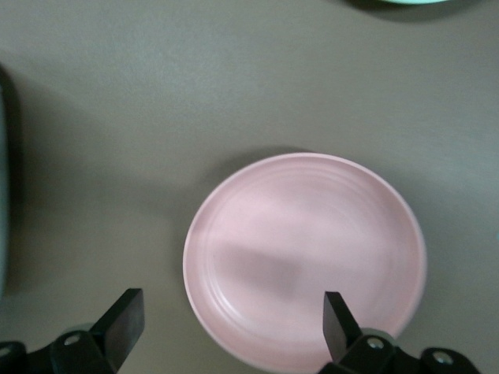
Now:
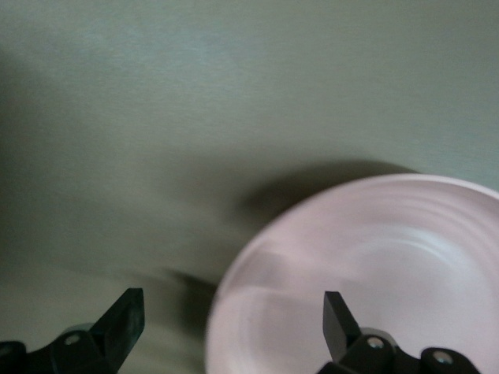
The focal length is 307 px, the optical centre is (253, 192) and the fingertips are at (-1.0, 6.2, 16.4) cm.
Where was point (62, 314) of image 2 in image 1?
[95, 271]
